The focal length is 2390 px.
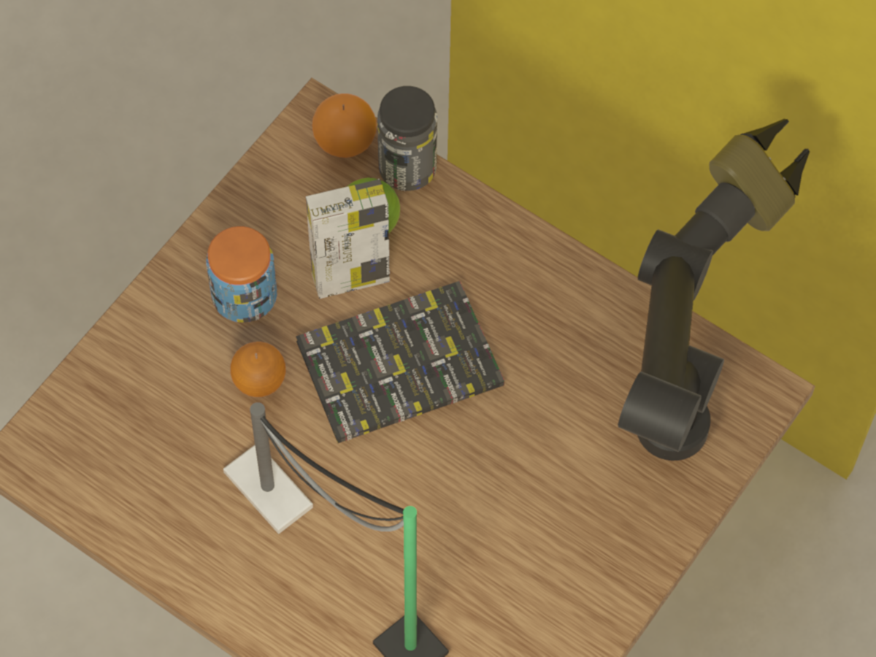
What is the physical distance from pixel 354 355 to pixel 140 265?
3.832 feet

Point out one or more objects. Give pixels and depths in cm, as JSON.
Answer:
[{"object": "jar", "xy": [407, 138], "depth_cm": 293.7}, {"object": "box", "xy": [349, 238], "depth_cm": 286.3}]

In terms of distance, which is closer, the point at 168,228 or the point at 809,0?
the point at 809,0

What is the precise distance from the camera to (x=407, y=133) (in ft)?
9.60

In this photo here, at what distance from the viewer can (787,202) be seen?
295.4 cm

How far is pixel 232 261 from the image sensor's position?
2.87 meters

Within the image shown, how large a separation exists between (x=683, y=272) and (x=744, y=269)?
27.02 inches

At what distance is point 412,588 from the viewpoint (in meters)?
2.58

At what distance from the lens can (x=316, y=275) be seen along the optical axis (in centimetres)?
293.3

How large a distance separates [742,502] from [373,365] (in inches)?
43.06

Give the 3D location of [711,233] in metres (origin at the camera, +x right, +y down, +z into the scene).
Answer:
(0.333, -0.115, 2.909)

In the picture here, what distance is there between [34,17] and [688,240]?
1.74m

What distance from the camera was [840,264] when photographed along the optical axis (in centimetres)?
335.3

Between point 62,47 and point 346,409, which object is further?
point 62,47

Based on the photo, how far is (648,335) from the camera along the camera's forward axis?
2.76 m

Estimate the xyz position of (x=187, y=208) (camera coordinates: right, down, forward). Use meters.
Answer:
(-0.425, -0.204, 4.066)

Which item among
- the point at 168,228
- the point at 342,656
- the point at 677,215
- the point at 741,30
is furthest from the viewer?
the point at 168,228

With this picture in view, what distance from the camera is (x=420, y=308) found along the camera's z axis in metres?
2.96
